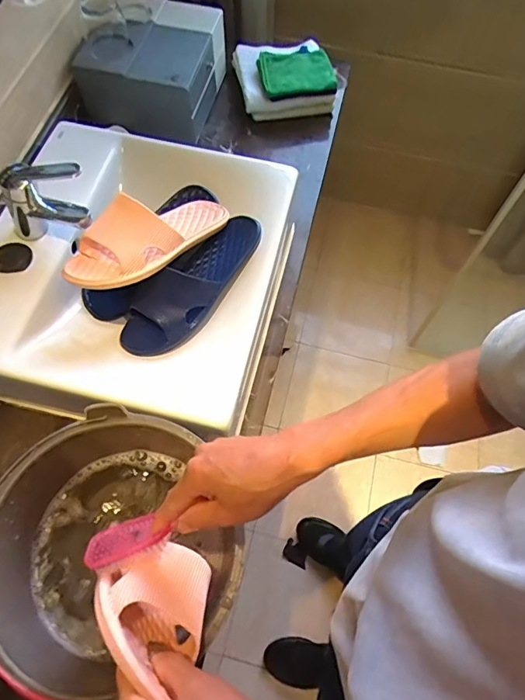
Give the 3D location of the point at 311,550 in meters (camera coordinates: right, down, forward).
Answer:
(0.132, 0.545, 1.280)

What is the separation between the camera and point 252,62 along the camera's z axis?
868 mm

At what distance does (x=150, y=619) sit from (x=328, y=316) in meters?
1.27

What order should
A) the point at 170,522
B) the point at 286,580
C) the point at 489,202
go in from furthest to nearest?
the point at 489,202 > the point at 286,580 > the point at 170,522

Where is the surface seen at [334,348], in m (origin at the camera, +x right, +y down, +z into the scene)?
(0.231, -0.004, 1.518)

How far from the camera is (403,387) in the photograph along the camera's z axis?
0.42 m

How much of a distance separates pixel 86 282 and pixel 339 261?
1140mm

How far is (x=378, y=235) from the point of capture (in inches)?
62.17

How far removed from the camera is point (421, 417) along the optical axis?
40.9cm

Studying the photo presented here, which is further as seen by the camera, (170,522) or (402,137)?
(402,137)

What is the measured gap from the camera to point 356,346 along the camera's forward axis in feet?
4.98

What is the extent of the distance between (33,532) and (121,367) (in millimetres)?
237

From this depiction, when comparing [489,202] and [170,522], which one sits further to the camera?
[489,202]

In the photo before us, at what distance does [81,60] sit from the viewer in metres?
0.78

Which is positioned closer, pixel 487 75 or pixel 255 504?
pixel 255 504

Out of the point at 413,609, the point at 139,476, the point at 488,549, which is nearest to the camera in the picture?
the point at 488,549

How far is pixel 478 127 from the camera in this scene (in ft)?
3.71

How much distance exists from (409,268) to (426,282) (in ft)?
0.28

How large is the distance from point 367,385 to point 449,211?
60.5cm

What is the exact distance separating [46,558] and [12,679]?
0.14m

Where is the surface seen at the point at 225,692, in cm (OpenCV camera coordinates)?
(-2.9, 27.2, 37.4)

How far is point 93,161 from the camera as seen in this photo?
0.73 metres

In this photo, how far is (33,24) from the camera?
71.2cm
